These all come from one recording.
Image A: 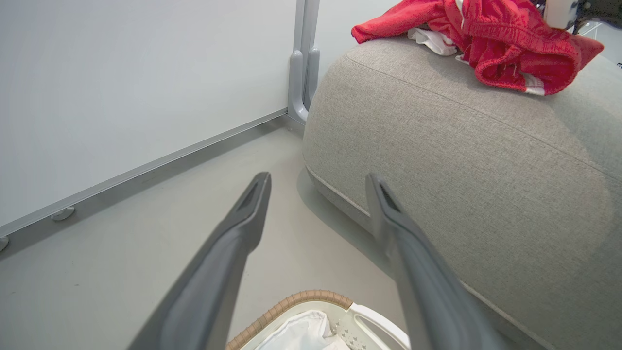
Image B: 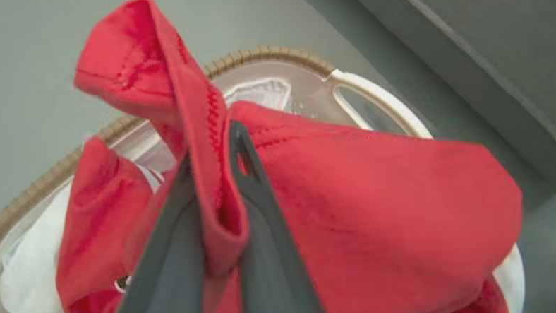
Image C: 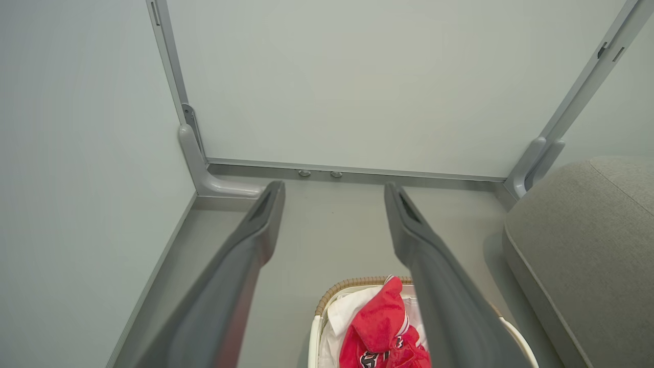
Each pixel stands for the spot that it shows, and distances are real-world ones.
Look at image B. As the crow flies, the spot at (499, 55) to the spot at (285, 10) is 24 cm.
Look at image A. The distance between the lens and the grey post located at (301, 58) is 63 cm.
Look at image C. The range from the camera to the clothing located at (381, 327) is 34 cm.
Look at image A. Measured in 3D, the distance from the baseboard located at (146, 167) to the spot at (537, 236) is 64 cm.
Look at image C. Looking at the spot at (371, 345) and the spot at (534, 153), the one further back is the spot at (534, 153).
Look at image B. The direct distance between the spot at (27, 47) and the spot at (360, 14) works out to 43 cm.
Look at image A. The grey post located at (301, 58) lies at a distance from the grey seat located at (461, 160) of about 50 cm.
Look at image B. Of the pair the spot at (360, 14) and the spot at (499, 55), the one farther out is the spot at (360, 14).
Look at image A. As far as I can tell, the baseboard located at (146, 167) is 48 cm from the camera.
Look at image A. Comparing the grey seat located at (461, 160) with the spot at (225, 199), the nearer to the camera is the grey seat located at (461, 160).
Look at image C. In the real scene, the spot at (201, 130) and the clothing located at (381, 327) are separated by 60 cm, point to point.
